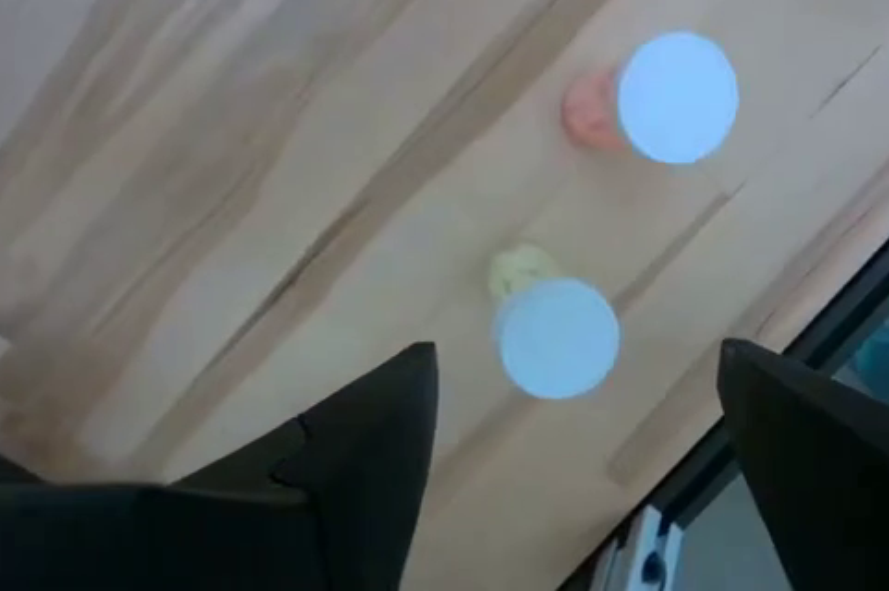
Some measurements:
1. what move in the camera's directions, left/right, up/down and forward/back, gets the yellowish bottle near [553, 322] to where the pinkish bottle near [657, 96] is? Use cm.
Right: 2.0 cm / up: 4.9 cm / back: 2.4 cm
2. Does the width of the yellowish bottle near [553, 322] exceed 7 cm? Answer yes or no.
No
